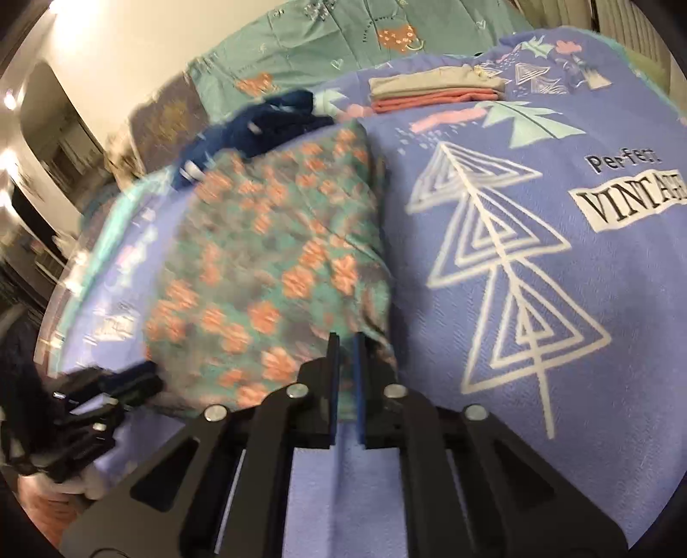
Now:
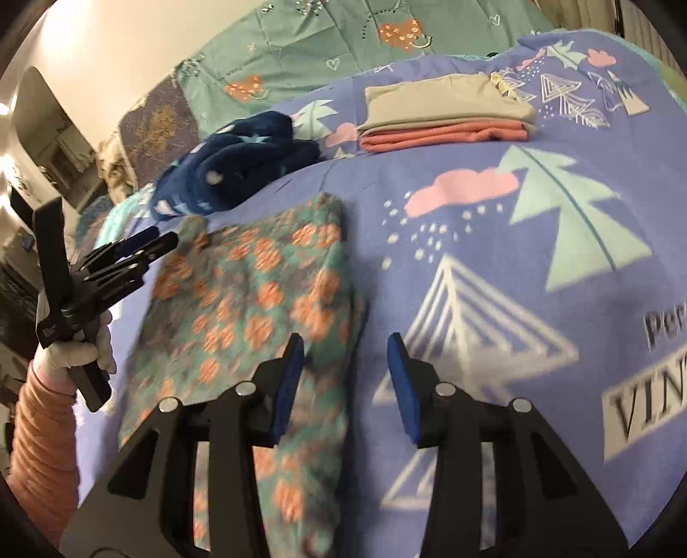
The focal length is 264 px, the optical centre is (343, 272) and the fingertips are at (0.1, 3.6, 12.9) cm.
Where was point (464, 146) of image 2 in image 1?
[450, 104]
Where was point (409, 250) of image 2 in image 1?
[416, 143]
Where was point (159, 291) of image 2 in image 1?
[200, 197]
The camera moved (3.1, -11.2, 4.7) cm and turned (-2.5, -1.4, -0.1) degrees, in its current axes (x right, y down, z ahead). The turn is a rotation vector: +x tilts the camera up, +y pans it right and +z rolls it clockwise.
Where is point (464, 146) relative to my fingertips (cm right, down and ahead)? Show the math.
In image 1: (450, 104)
Lens distortion: too large to triangulate
Depth by eye ≈ 21.5 cm
Right of the camera ≈ 11.7 cm
Down from the camera ≈ -12.2 cm
Offset = (right, down, depth) - fingertips = (11.7, -12.2, 21.5) - (0.1, 3.6, 12.9) = (11.6, -15.8, 8.6) cm
Between the fingers? no
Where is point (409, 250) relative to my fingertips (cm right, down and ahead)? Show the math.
In image 1: (416, 143)
Lens distortion: too large to triangulate
Depth by eye ≈ 16.0 cm
Right of the camera = (x - centre x) · depth / focal length = (409 - 343) · 16.0 / 264 = 4.0 cm
Down from the camera = (y - centre y) · depth / focal length = (250 - 272) · 16.0 / 264 = -1.3 cm
Offset = (right, down, depth) - fingertips = (4.0, -1.3, 16.0) - (0.1, 3.6, 12.9) = (3.9, -4.9, 3.1) cm
Between the fingers? no
